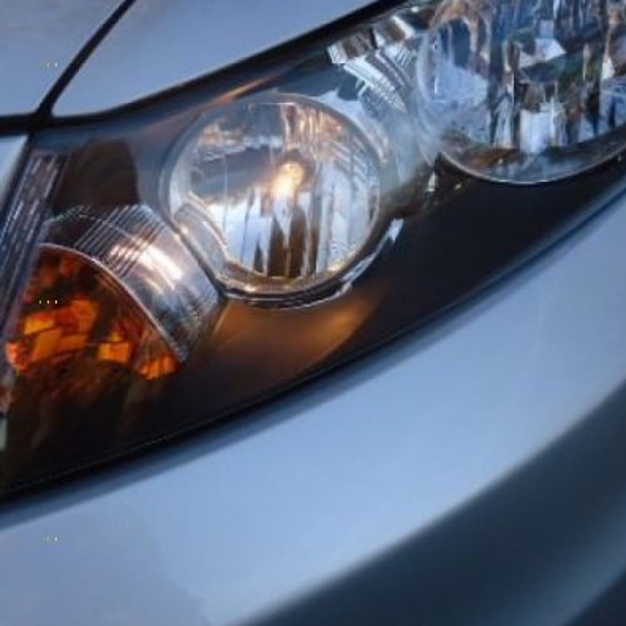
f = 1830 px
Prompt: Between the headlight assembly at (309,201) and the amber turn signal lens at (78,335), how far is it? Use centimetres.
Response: around 15.0 centimetres

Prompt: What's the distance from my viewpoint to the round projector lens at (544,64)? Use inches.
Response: around 43.8 inches

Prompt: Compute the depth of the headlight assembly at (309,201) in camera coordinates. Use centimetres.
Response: around 103.5 centimetres

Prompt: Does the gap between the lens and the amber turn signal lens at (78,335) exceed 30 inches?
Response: yes

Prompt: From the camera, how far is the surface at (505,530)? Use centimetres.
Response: around 101.1 centimetres

